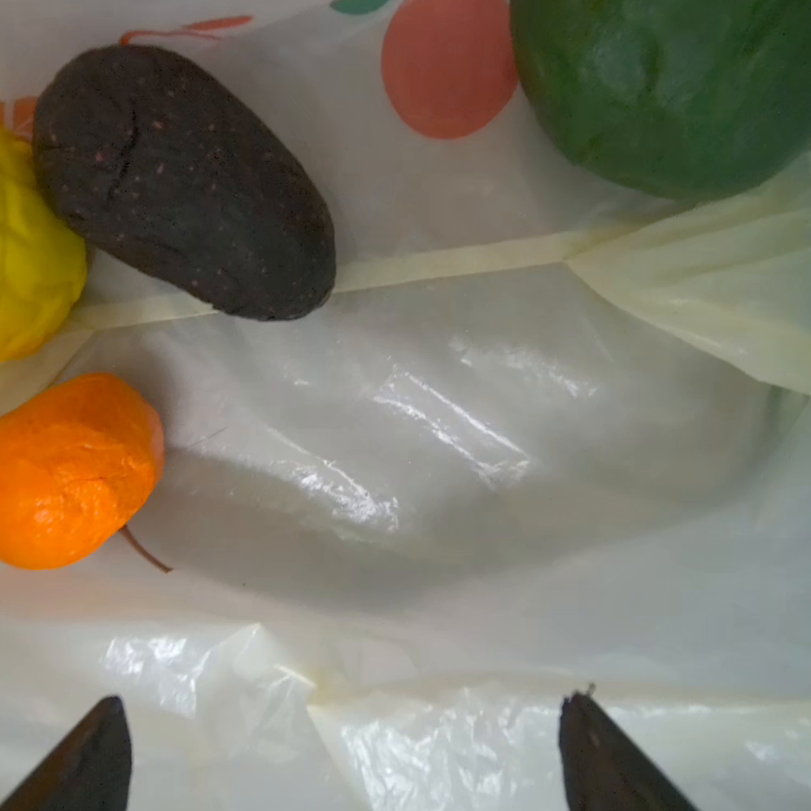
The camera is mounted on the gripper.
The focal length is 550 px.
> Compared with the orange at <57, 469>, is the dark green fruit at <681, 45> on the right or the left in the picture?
right
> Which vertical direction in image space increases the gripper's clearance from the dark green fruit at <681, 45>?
down
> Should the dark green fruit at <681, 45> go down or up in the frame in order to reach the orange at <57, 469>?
down
